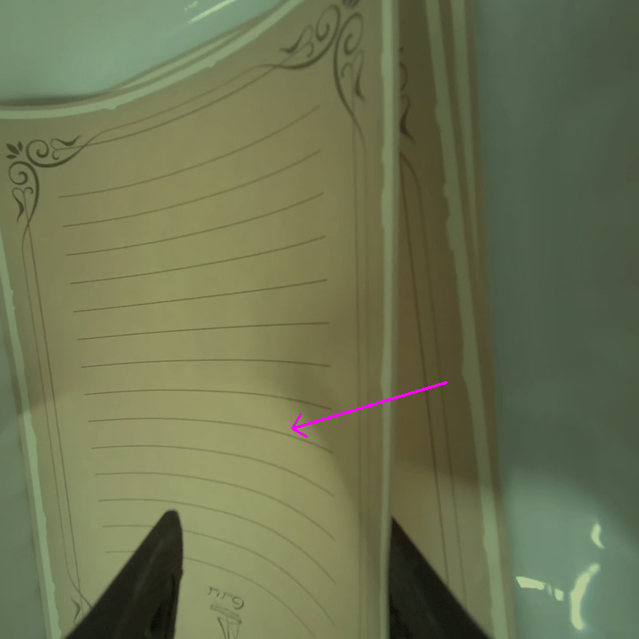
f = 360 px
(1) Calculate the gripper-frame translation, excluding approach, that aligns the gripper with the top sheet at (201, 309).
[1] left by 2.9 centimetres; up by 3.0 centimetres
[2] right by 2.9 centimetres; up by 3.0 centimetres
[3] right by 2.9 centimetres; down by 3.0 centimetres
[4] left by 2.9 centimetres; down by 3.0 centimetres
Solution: [1]
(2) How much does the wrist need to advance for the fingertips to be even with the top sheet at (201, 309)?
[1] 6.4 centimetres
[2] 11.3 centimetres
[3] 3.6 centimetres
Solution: [1]
